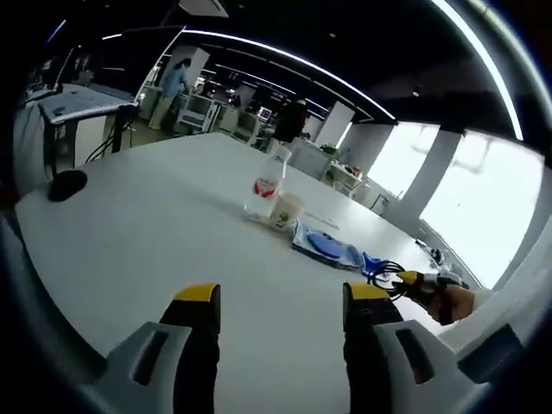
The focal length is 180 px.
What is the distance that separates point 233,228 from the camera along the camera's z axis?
14.17 inches

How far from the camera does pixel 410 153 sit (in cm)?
307.9

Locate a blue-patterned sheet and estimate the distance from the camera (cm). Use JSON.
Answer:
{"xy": [309, 242], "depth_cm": 44.4}

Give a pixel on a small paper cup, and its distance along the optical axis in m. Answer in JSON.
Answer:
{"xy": [286, 210], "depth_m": 0.398}

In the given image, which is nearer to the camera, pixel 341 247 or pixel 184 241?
pixel 184 241

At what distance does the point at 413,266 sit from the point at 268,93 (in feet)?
11.61

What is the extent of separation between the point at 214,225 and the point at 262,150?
9.625ft

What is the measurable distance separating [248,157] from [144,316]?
83.0cm

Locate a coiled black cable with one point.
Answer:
[385, 271]

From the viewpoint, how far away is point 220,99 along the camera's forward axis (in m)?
2.95

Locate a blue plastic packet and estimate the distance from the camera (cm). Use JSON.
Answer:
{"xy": [326, 247], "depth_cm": 44.8}

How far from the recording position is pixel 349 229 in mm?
678

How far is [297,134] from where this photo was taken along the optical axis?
2.53 meters

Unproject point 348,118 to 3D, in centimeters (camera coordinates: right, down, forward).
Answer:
(218.2, -287.1, 529.2)

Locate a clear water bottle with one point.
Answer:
(265,185)

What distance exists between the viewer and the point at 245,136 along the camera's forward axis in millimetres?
2766

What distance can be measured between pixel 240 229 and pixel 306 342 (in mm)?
250

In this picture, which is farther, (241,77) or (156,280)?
(241,77)

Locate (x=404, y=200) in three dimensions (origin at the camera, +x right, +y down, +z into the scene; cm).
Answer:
(222.4, -8.2, 276.7)

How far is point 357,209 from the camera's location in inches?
41.52

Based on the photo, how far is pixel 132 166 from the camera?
0.34 m
